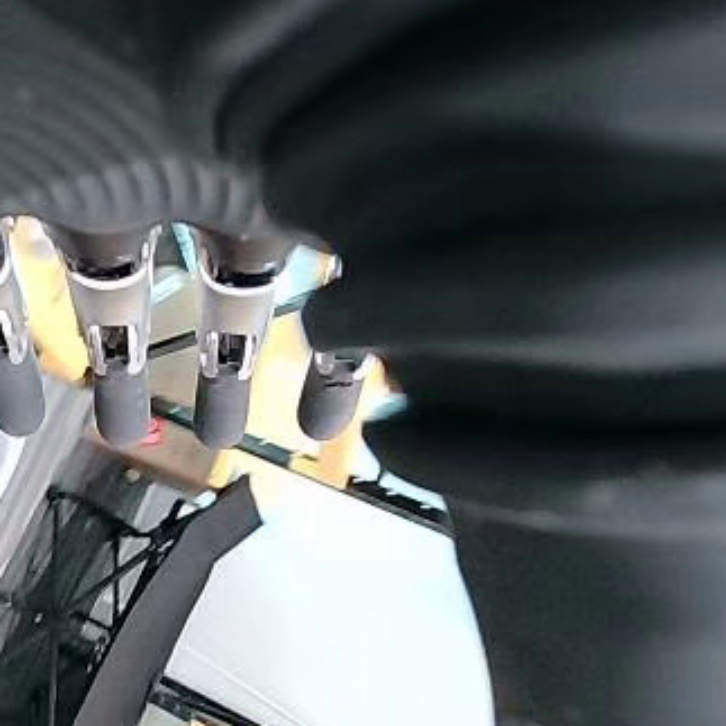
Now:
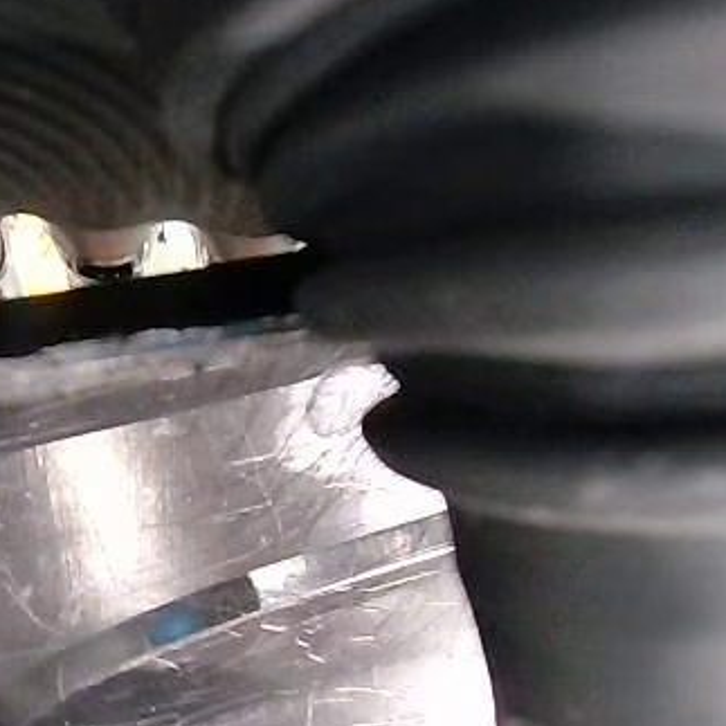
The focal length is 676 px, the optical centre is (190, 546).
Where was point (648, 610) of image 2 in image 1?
on the gripper
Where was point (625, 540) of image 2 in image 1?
on the gripper
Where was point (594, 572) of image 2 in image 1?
on the gripper
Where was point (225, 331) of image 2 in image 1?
moved
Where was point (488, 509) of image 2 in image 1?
on the gripper
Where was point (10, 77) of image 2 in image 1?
on the gripper
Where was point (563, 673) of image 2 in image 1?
on the gripper
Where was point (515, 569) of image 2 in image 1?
on the gripper
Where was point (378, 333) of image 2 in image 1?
on the gripper
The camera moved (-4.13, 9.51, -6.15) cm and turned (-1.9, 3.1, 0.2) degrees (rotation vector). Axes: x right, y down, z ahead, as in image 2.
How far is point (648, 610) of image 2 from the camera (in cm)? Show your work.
Same point in image 1: it moves with the camera, so can't triangulate
Depth ≈ 6.3 cm
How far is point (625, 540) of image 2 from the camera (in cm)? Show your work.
Same point in image 1: it moves with the camera, so can't triangulate
Depth ≈ 6.2 cm
